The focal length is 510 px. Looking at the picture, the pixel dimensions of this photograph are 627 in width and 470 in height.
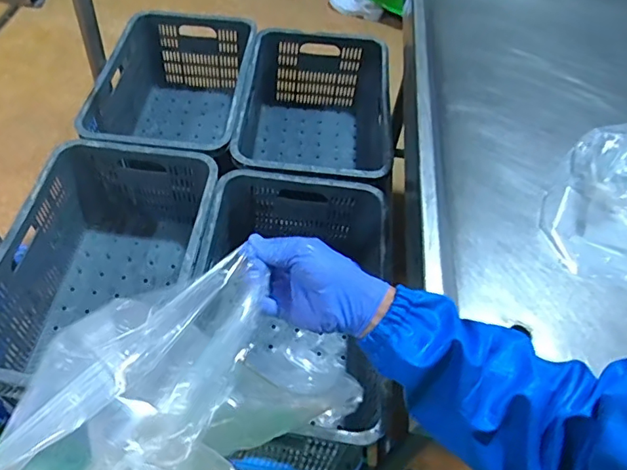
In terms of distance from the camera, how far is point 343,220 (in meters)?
1.181

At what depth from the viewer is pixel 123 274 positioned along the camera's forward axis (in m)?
1.162

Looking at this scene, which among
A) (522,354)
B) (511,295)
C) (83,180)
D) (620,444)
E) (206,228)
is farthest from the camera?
(83,180)

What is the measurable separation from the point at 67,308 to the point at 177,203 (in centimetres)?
34.2

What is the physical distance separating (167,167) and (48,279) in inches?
14.40

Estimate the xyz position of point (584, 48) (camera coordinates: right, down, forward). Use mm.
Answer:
(595, -413, 1170)

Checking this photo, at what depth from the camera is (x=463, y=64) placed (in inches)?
42.33

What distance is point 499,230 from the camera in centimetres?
82.3

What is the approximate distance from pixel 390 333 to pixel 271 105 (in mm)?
1269

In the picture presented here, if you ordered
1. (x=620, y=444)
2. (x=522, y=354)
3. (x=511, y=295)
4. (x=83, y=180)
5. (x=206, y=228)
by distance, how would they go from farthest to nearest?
1. (x=83, y=180)
2. (x=206, y=228)
3. (x=511, y=295)
4. (x=522, y=354)
5. (x=620, y=444)

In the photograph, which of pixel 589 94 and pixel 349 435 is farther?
pixel 589 94

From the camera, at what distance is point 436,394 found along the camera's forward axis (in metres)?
0.454

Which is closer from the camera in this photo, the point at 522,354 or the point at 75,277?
the point at 522,354

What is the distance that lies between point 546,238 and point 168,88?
1229 mm

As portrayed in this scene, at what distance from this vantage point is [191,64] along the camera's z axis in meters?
1.541

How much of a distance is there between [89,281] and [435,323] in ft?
3.047

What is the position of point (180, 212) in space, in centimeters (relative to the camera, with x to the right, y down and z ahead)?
(-32.8, -5.6, 122.5)

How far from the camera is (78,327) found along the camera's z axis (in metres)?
0.427

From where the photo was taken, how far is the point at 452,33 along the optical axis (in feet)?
3.690

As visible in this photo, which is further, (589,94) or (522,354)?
(589,94)

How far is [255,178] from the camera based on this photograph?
1097 mm

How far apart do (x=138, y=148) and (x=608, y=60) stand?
1039 millimetres

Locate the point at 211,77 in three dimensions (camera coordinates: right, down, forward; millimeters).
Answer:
(-329, -506, 1587)
